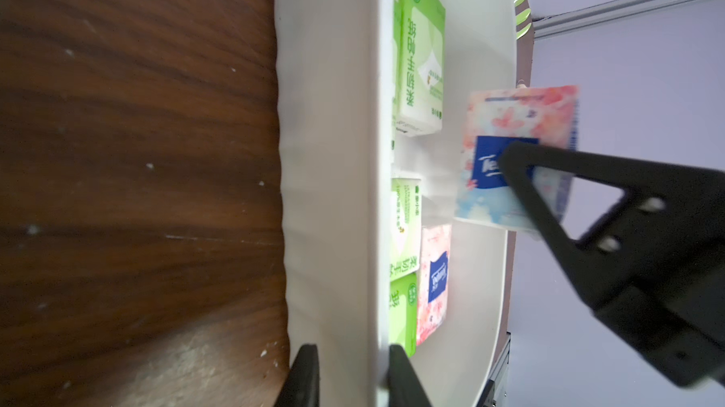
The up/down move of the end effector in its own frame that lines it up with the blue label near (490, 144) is 3.8 cm up.
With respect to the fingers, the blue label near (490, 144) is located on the right.
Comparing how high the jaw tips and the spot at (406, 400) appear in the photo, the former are higher.
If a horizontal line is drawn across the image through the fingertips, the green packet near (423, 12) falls above it.
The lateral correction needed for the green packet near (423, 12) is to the right.
